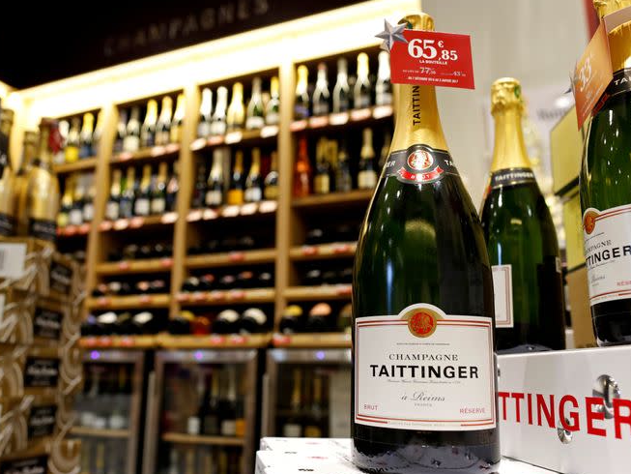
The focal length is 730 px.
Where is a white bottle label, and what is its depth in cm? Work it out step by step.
Location: (424, 370)
Edge pixels: (354, 361), (494, 380)
Apparent size = sqrt((494 - 354)**2 + (380 - 361)**2) = 141 px
Actual size ~ 11.2 cm
Distance from the camera = focal length * actual size / apparent size = 730 * 11.2 / 141 = 58.0 cm
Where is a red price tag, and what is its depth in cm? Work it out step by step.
Location: (433, 60)
Edge pixels: (391, 57), (472, 62)
Apparent size = sqrt((472 - 391)**2 + (62 - 57)**2) = 81 px
Actual size ~ 7.1 cm
Distance from the camera = focal length * actual size / apparent size = 730 * 7.1 / 81 = 64.0 cm
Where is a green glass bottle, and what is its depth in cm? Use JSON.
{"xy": [421, 311], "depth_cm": 58.0}
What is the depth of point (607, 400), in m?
0.53
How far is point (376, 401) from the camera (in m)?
0.58
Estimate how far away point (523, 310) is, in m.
0.78
